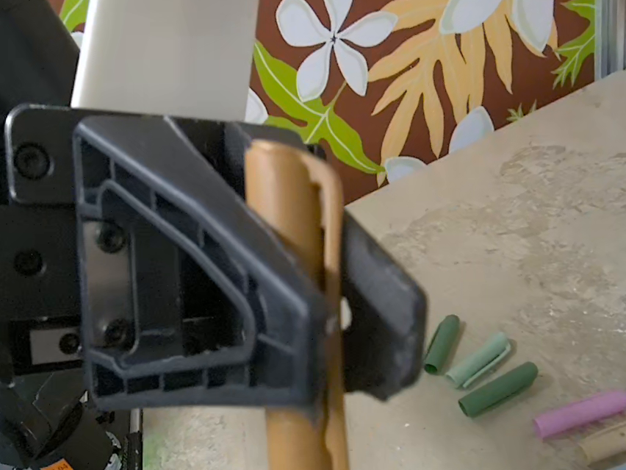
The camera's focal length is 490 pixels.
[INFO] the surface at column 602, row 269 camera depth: 441 millimetres
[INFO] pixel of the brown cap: column 284, row 196
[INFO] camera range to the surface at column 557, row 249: 478 millimetres
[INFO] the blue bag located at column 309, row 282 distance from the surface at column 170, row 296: Not in the image
